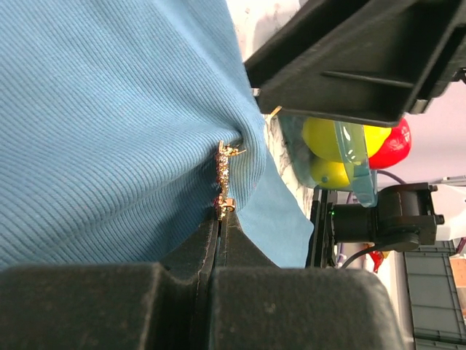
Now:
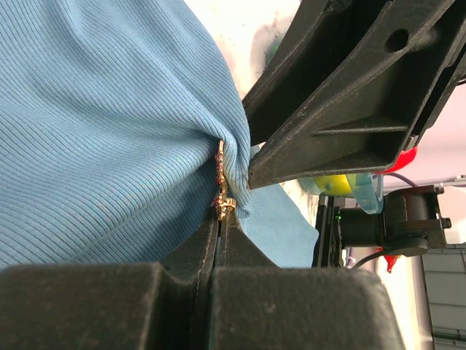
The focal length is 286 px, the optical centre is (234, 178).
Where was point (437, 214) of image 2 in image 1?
[428, 211]
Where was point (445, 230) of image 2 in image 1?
[438, 226]
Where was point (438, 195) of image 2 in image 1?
[432, 193]
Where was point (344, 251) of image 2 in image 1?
[335, 247]
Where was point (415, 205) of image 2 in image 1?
[409, 201]
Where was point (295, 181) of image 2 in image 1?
[292, 173]
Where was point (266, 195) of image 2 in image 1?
[265, 183]
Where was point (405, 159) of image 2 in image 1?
[399, 155]
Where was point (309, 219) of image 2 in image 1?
[305, 212]
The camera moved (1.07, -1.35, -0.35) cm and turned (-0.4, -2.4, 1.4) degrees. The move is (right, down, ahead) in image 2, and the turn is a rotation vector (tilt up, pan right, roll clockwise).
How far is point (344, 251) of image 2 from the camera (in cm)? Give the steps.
In image 1: (335, 247)
Lens distortion: small
Without the rotation = (335, 247) rotated by (0.4, 2.4, -1.4) degrees = (350, 243)
Disparity in y = 243 - 251 = -8 px, too small to triangulate
Depth ~ 48.3 cm
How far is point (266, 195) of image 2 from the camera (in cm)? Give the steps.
In image 1: (265, 183)
Lens distortion: small
Without the rotation = (265, 183) rotated by (0.4, 2.4, -1.4) degrees = (277, 180)
Disparity in y = 180 - 195 = -15 px
Pixels from centre = 180 - 178 = 2 px
Depth = (focal length * move down - pixels from centre * move ahead) / disparity = (286 * (-1.35) - 2 * (-0.35)) / (-15) = (-386.1 - (-0.7)) / (-15) = -385.4 / (-15) = 25.7 cm
